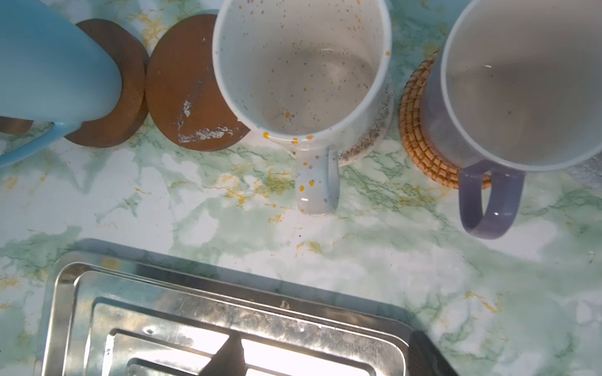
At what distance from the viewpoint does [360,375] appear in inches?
8.86

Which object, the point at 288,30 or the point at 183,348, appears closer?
the point at 288,30

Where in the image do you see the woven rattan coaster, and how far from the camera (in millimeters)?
(418,138), 213 millimeters

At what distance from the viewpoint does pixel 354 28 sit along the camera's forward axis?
17.5 centimetres

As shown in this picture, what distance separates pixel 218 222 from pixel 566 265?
0.276 meters

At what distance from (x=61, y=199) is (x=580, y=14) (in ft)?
1.362

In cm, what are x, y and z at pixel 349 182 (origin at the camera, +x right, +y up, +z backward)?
(4.2, 0.5, -23.0)

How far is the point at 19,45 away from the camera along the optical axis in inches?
7.23

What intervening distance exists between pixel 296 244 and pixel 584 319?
22.1cm

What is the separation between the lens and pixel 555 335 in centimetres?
19.4

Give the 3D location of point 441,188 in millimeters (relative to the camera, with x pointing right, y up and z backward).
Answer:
(111, 0, -214)

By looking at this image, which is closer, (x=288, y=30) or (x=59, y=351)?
(x=288, y=30)

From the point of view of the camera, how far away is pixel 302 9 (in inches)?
6.78

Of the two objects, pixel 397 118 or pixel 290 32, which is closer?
pixel 290 32

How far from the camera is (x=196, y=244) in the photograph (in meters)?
0.262

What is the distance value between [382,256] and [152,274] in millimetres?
200

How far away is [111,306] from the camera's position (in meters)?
0.279

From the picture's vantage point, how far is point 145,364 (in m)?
0.271
